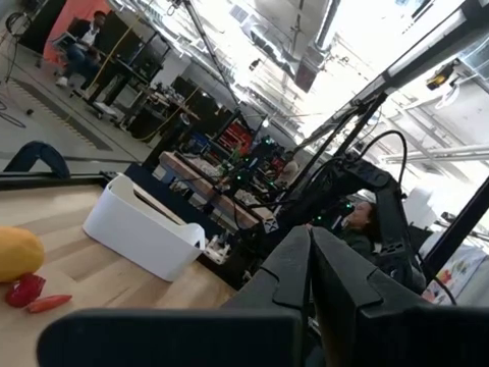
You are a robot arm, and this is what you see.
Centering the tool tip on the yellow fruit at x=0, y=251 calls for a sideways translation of 286 millimeters left.
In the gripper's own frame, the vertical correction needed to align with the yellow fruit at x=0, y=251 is 113 millimeters down.
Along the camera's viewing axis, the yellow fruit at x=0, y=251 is 319 millimeters out.
